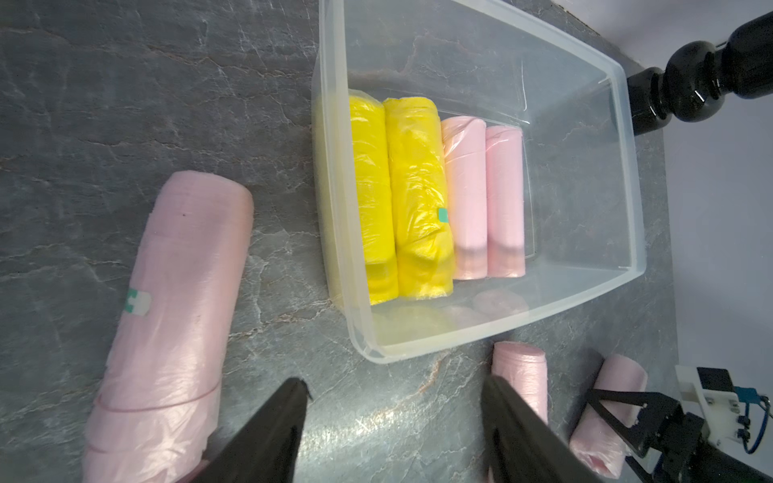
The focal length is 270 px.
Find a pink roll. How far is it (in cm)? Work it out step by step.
Position in the image: (463, 128)
Endpoints: (462, 116), (475, 278)
Span in the image = sqrt((475 - 462)^2 + (278 - 116)^2) = 163 px
Actual span ≈ 12.7 cm
Distance = focal length * actual span / span in the image = 270 * 12.7 / 163 = 21.0 cm
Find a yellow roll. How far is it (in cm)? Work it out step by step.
Position in the image: (420, 193)
Endpoints: (392, 200), (447, 195)
Span in the image = sqrt((447 - 392)^2 + (200 - 195)^2) = 55 px
Actual span ≈ 4.1 cm
Distance = focal length * actual span / span in the image = 270 * 4.1 / 55 = 20.1 cm
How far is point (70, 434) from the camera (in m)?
0.14
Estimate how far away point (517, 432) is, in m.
0.07
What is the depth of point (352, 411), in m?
0.21
